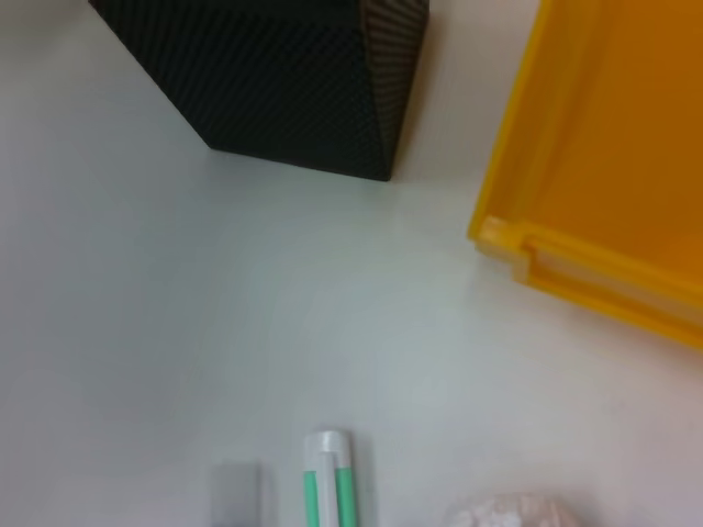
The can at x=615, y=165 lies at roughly 22.8 cm from the camera.
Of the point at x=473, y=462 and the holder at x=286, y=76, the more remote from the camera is the point at x=473, y=462.
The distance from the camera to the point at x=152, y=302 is 24.2 cm.
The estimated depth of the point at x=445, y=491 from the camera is 21.5 cm.
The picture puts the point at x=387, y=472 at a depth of 21.8 cm.
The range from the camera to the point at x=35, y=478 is 23.1 cm.
